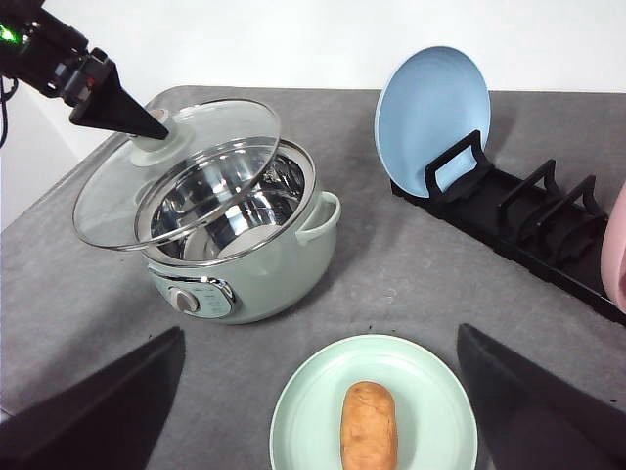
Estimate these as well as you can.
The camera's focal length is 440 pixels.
Question: Depth of the grey bench seen at (391, 284) from the viewer? (Unit: meters) Digits only.
Answer: 0.571

Question: depth from camera for the wide pale mint-green plate seen at (304, 412)
(Unit: meters) Digits only.
Answer: 0.471

Question: Which one is closer to the lens, the orange-brown oval potato seen at (369, 424) or the spot at (127, 411), in this image?
Answer: spot at (127, 411)

